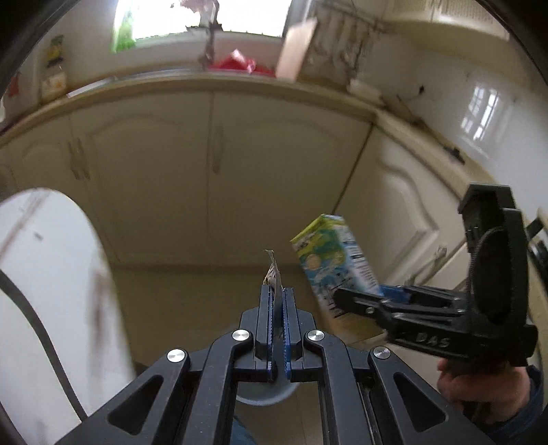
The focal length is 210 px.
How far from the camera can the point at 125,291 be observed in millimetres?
765

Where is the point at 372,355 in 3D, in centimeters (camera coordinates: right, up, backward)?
(3.4, -4.0, -6.2)

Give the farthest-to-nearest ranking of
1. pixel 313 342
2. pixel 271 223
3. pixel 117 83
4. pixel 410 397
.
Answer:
pixel 271 223, pixel 117 83, pixel 313 342, pixel 410 397

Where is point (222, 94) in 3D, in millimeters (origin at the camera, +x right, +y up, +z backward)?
(-116, 336, -414)

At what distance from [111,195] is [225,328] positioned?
2.100 ft

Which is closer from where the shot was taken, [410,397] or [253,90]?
[410,397]

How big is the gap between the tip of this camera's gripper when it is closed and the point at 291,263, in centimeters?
90.1

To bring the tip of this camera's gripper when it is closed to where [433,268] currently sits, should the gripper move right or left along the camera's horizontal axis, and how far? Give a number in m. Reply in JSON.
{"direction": "right", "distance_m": 0.367}

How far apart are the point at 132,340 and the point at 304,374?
0.873 metres

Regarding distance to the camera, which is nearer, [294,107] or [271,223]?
[294,107]

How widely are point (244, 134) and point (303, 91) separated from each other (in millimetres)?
186

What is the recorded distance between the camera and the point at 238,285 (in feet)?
3.023

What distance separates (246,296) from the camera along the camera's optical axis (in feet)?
2.953

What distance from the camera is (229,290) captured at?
0.896 m

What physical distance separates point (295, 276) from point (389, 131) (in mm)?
740

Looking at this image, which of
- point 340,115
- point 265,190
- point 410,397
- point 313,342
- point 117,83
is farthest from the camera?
point 265,190

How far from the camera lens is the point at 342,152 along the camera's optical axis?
0.595 meters

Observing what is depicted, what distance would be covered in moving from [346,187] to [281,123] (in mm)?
330

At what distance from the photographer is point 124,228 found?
2.220 ft

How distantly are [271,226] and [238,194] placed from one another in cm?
19.5

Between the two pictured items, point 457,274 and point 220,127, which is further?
point 220,127

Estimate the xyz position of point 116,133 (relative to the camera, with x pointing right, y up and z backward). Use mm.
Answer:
(-408, 278, -412)

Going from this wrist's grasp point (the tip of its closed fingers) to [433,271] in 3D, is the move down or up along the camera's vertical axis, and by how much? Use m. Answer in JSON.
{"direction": "down", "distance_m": 0.040}

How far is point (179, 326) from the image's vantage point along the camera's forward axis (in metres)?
0.742

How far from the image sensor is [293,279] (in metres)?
1.001

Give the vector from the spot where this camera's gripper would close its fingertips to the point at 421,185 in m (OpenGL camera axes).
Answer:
(0.355, 0.164, -0.290)

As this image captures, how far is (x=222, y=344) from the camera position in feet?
0.229
